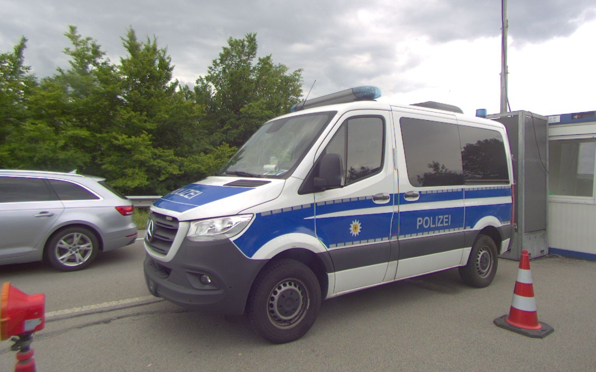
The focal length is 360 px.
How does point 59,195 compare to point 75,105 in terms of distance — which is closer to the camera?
point 59,195

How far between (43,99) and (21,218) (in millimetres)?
9741

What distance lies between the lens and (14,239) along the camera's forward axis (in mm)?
4793

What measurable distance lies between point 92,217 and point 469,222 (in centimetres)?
538

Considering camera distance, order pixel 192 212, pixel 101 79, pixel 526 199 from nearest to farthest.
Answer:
pixel 192 212, pixel 526 199, pixel 101 79

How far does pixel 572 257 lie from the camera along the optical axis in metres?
7.10

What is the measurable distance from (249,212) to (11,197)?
4.06m

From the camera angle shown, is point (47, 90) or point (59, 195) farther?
point (47, 90)

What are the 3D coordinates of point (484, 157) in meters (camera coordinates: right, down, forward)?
(2.48, -0.37, 4.87)

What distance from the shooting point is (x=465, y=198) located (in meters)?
4.82

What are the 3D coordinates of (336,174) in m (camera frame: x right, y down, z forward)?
(0.55, -0.16, 5.17)

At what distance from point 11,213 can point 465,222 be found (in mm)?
5965

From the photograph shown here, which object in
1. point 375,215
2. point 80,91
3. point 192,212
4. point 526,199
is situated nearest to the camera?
point 192,212

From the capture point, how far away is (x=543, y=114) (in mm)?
7534

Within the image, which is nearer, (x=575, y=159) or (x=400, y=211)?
(x=400, y=211)

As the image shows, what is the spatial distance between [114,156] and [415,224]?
43.4 ft

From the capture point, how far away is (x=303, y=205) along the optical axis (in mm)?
3338

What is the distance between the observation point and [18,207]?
4846mm

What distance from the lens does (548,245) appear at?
7.57 m

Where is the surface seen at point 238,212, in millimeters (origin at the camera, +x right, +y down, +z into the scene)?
(-491, 213, 2992)

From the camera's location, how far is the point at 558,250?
7.45 metres

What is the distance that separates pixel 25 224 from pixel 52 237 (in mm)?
376

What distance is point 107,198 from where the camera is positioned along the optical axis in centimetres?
561
